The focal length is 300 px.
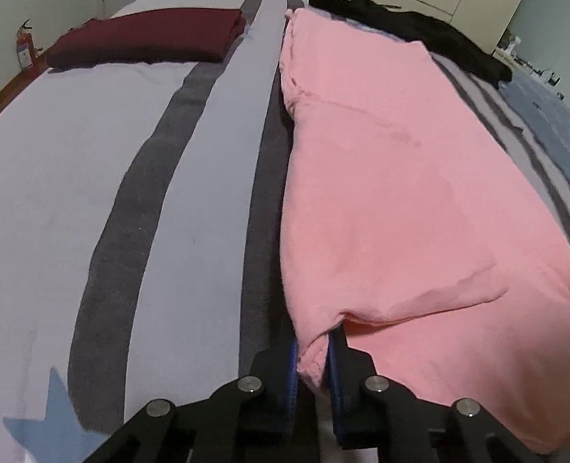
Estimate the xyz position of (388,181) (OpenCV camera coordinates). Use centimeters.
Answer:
(7.8, -3.9, 21.5)

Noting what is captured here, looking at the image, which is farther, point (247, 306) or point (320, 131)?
point (320, 131)

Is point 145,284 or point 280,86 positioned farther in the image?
point 280,86

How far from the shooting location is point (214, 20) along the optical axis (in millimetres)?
359

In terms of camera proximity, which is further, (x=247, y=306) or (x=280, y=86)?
(x=280, y=86)

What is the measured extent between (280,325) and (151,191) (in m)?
0.132

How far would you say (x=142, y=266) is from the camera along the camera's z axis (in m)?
0.167

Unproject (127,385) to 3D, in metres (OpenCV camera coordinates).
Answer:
(-0.086, 0.080, 0.126)

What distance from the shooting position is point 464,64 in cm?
53.7

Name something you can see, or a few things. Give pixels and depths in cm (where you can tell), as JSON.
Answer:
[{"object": "pink garment", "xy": [393, 202], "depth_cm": 20.3}, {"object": "bed", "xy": [54, 197]}]

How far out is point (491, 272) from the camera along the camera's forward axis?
18.2 cm

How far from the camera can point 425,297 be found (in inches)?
6.26

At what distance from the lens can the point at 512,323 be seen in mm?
159

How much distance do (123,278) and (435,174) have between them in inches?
10.13

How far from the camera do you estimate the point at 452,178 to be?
0.247m

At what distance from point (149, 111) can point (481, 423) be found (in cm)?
32.1

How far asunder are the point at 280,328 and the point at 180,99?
9.56 inches

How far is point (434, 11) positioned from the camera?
121.3cm
